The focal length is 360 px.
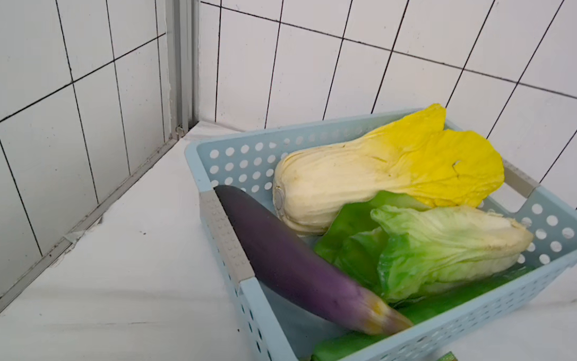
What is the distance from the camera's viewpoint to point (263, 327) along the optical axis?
185mm

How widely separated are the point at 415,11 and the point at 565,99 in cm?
17.5

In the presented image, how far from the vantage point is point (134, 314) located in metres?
0.26

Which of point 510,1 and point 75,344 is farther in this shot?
point 510,1

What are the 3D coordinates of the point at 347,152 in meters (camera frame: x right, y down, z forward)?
(0.054, -0.023, 0.331)

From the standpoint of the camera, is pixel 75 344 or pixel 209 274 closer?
pixel 75 344

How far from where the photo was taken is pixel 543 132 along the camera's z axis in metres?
0.41

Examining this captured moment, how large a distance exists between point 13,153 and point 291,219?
9.07 inches

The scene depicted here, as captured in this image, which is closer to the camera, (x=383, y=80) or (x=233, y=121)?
(x=383, y=80)

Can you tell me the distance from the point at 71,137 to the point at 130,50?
112 millimetres

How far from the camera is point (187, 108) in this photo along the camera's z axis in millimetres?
482

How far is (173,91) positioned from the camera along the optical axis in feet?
1.52

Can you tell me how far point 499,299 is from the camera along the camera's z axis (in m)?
0.23

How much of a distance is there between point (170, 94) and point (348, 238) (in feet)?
1.04

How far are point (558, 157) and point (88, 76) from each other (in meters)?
0.50

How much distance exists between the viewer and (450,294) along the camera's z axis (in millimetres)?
269

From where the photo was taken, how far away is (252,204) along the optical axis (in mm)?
296

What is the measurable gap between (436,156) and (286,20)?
22.3cm

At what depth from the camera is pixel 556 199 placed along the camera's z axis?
0.32 metres

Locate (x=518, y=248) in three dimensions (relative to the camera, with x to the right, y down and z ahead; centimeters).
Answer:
(16.6, 4.6, 27.1)

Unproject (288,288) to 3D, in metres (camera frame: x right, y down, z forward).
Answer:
(0.000, 0.073, 0.256)

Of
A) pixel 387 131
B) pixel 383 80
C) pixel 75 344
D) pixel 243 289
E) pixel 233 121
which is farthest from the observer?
pixel 233 121

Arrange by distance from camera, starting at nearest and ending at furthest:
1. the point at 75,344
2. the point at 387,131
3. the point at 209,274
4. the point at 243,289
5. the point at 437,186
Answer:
the point at 243,289
the point at 75,344
the point at 209,274
the point at 437,186
the point at 387,131
